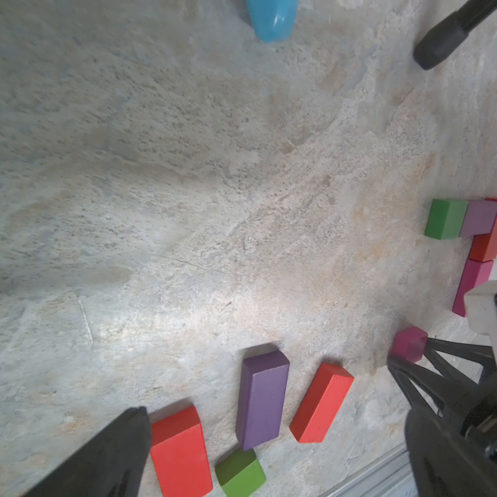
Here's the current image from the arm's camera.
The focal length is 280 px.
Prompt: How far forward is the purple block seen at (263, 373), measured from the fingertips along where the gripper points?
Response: 63 mm ahead.

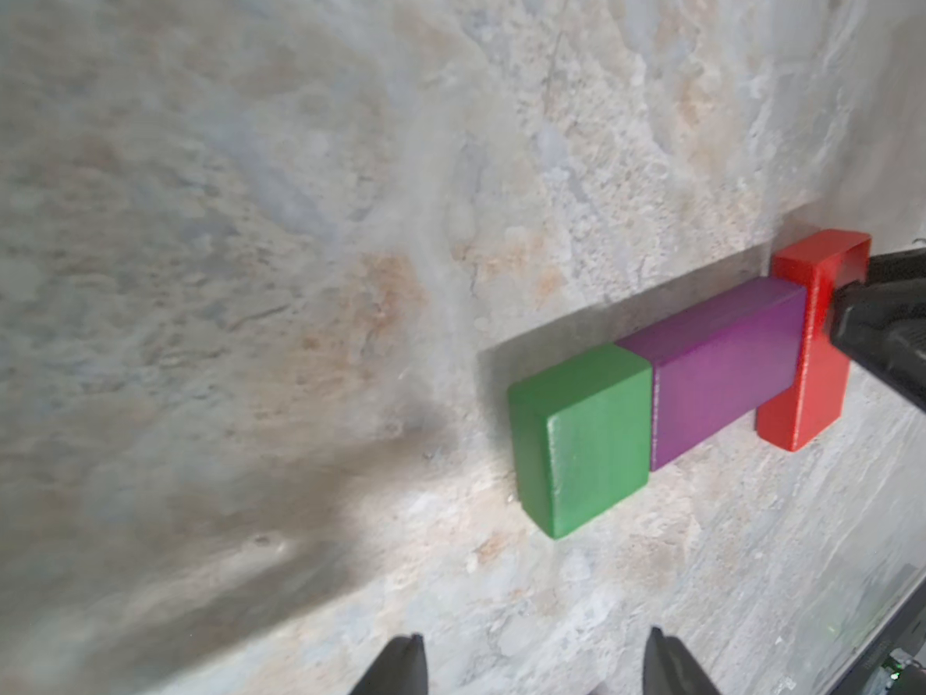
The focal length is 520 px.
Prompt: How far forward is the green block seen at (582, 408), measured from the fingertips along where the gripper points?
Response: 26 mm ahead.

